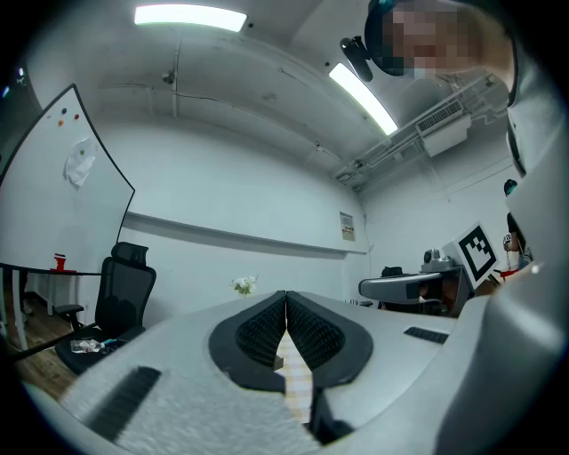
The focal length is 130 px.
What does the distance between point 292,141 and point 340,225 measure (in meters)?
1.672

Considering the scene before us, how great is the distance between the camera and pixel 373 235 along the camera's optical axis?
8.219ft

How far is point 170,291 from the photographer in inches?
41.30

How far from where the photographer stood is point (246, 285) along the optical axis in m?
0.743

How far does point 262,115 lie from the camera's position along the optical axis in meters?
1.539

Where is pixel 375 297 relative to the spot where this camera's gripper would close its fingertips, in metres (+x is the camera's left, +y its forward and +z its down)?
(-0.108, 0.029, 0.038)

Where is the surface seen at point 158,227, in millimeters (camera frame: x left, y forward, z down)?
(1358, 1150, 26)

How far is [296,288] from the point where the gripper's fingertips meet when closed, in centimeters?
182.3

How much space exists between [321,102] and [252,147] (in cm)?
124.9

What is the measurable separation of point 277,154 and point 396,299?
7.780 ft

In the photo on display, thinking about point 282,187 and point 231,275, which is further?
point 282,187

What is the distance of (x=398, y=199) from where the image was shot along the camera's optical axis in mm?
2126

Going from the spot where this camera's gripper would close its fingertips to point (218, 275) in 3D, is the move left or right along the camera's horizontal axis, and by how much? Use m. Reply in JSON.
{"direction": "left", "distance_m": 0.724}

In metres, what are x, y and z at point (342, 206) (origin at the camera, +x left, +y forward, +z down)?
(-1.180, 2.537, -0.379)

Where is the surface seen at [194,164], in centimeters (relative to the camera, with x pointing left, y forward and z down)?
(109.4, 138.6, -74.6)

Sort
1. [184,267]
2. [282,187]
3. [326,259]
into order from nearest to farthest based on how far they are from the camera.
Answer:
[184,267] < [282,187] < [326,259]

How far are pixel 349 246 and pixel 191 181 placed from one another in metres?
2.624

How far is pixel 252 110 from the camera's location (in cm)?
147.4

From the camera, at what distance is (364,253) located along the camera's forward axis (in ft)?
8.265

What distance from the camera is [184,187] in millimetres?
1271

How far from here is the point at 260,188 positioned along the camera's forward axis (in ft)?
5.724

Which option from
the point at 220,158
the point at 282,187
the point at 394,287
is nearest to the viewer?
the point at 394,287

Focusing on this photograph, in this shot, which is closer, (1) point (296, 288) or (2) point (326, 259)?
(1) point (296, 288)

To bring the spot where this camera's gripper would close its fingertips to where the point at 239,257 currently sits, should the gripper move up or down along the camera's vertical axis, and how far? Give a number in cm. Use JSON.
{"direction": "down", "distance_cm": 32.0}

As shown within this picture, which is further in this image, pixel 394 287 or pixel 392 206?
pixel 392 206

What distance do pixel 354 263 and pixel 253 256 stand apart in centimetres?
187.3

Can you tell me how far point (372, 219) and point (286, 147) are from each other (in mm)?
2279
